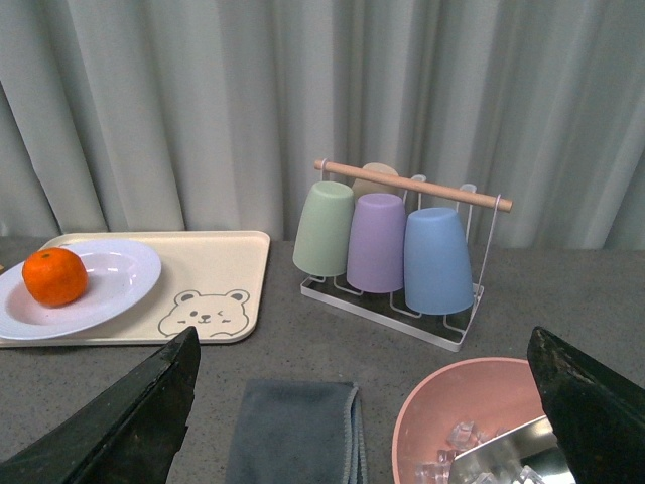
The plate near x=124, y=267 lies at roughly 631 mm from the camera.
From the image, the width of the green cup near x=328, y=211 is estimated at 64 mm.
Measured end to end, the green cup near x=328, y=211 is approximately 121 mm.
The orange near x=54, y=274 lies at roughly 525 mm from the camera.
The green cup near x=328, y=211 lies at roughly 485 mm from the camera.
